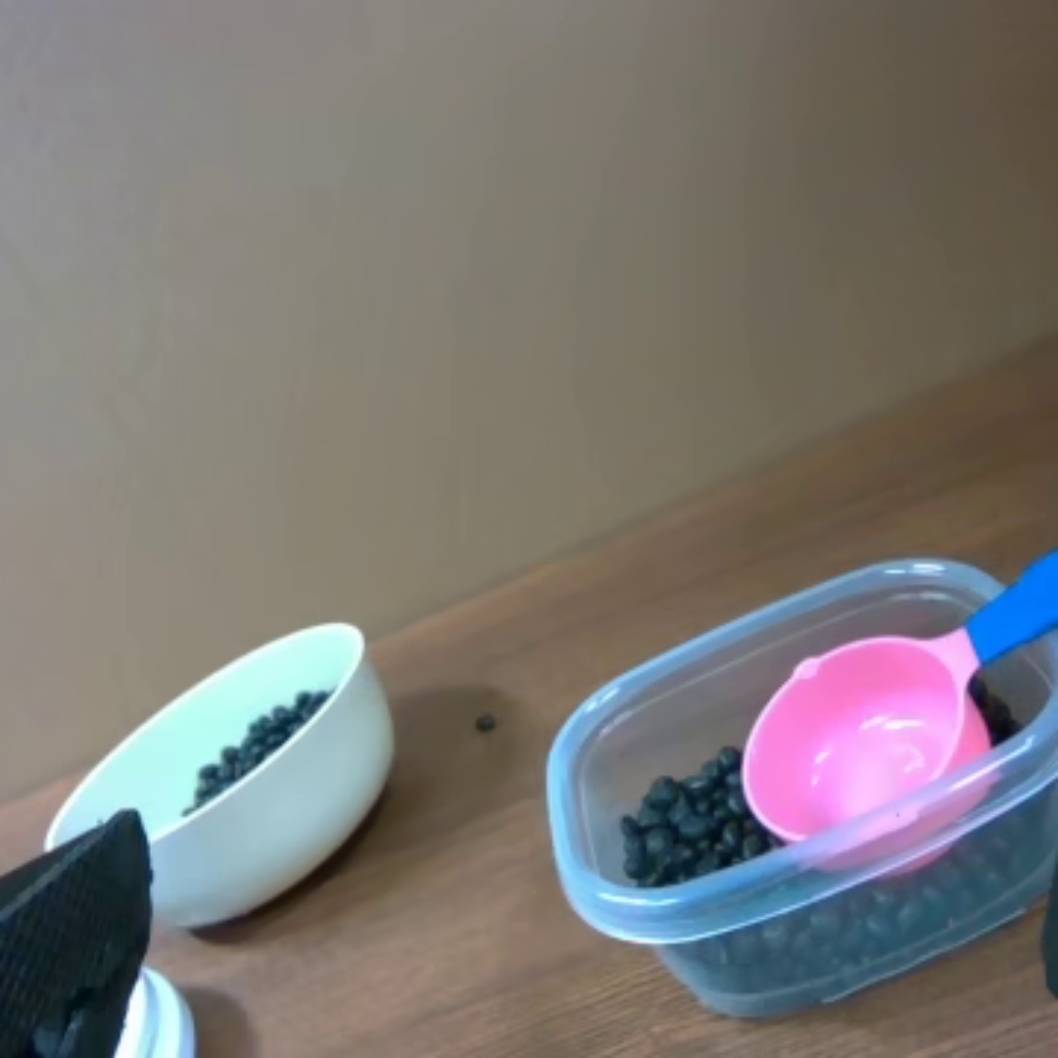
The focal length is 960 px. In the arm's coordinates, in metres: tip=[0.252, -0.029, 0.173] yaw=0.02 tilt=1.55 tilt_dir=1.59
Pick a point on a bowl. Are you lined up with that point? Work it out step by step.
Bowl: at (286, 809)
Going straight down, the gripper lands: below the picture
Error right in the picture: about -0.206 m
Error up in the picture: about 0.238 m
Picture right, in the arm's axes = (cos(yaw), sin(yaw)) = (cos(0.02), sin(0.02)) = (1.000, 0.020)
Picture up, in the arm's axes = (-sin(yaw), cos(yaw)) = (-0.020, 1.000)
Move = error right * picture right + error up * picture up = -0.206 * (1.000, 0.020) + 0.238 * (-0.020, 1.000) = (-0.211, 0.234) m
Goal = tip + move = (0.252, -0.029) + (-0.211, 0.234) = (0.041, 0.205) m
Length of the move = sqrt((-0.211)^2 + 0.234^2) = 0.315 m
Lined up (within 0.02 m)? 0.315 >= 0.02, so no
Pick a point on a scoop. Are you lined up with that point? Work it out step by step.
Scoop: at (868, 742)
Going straight down, the gripper lands: below the picture
Error right in the picture: about 0.028 m
Error up in the picture: about 0.169 m
Picture right, in the arm's axes = (cos(yaw), sin(yaw)) = (cos(0.02), sin(0.02)) = (1.000, 0.020)
Picture up, in the arm's axes = (-sin(yaw), cos(yaw)) = (-0.020, 1.000)
Move = error right * picture right + error up * picture up = 0.028 * (1.000, 0.020) + 0.169 * (-0.020, 1.000) = (0.025, 0.170) m
Goal = tip + move = (0.252, -0.029) + (0.025, 0.170) = (0.277, 0.141) m
Length of the move = sqrt(0.025^2 + 0.170^2) = 0.172 m
Lined up (within 0.02 m)? 0.172 >= 0.02, so no
